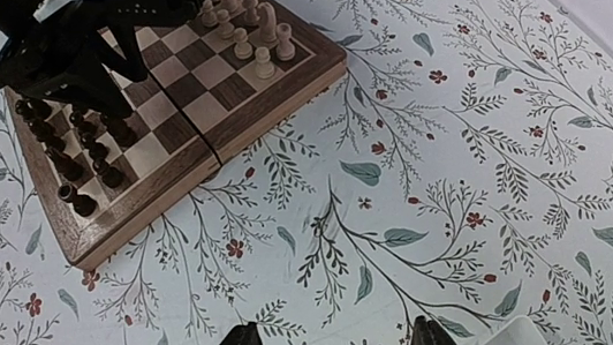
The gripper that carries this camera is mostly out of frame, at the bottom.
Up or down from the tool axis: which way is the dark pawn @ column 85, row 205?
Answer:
down
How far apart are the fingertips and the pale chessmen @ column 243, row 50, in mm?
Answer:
281 mm
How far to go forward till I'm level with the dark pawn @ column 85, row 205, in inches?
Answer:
5.8 in
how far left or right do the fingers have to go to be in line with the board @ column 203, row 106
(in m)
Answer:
0.102 m left
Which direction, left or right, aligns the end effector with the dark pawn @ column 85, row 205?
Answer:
left
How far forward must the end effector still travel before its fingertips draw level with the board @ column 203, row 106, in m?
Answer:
0.228 m
